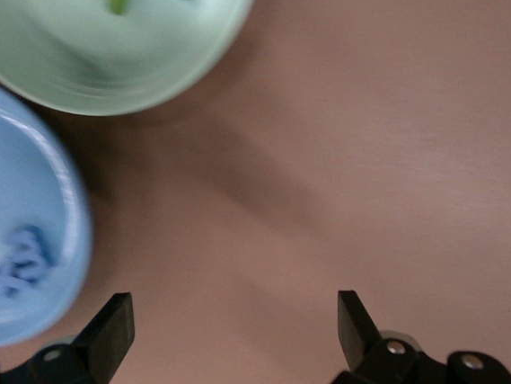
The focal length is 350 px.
For someone behind the camera facing the same way, is the blue plate at (30,226) on their right-hand side?
Answer: No.
Moving sideways at a steady speed, the blue plate at (30,226) would exit the picture quickest by heading which way, right or left?
Answer: Left.
